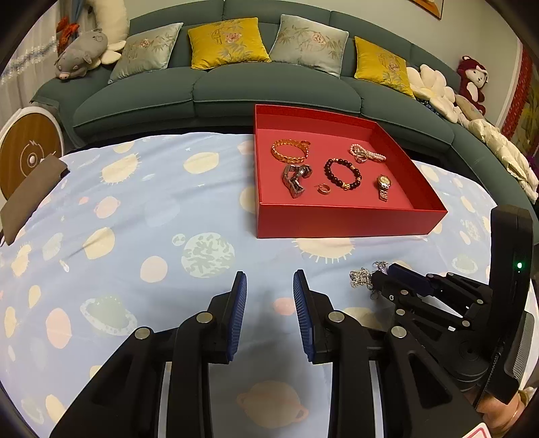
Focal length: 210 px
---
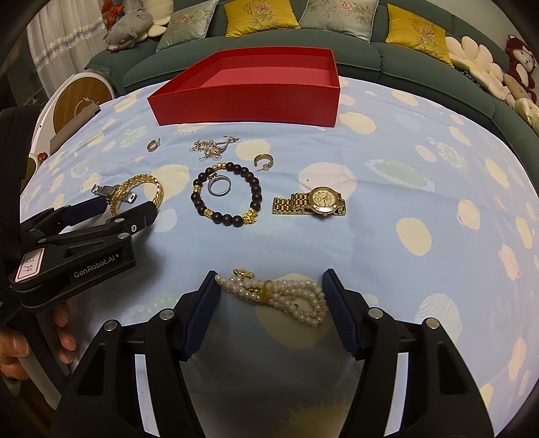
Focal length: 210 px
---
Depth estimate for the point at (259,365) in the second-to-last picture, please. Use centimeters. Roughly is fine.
13

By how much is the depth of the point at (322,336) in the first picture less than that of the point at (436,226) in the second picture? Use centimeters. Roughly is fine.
6

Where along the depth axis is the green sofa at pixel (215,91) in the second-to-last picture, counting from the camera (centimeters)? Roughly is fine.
67

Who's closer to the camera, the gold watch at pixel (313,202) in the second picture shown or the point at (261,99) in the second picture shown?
gold watch at pixel (313,202) in the second picture shown

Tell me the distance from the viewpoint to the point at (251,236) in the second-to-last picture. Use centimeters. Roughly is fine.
21

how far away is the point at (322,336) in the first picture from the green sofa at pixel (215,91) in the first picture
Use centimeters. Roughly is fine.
85

